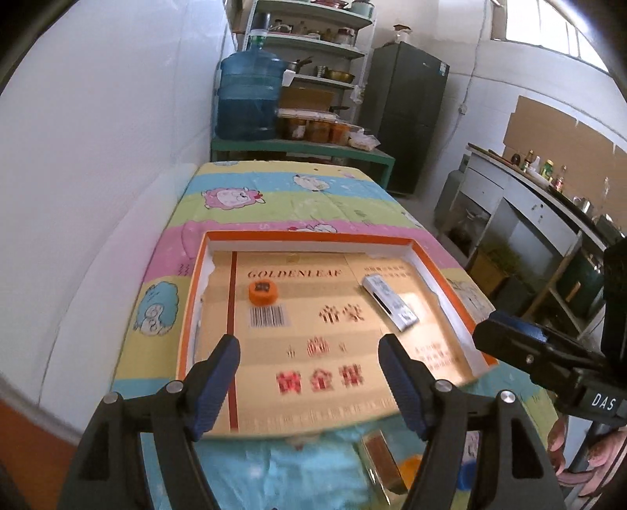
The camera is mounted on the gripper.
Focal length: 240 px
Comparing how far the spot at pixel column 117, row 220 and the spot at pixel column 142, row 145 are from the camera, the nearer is the spot at pixel column 117, row 220.
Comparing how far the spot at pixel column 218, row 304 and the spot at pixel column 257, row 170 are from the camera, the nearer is the spot at pixel column 218, row 304.
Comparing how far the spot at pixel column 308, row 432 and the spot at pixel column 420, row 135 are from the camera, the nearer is the spot at pixel column 308, row 432.
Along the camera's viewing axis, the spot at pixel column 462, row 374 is 21.1 centimeters out.
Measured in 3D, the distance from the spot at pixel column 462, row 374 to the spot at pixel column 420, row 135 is 222.6 centimeters.
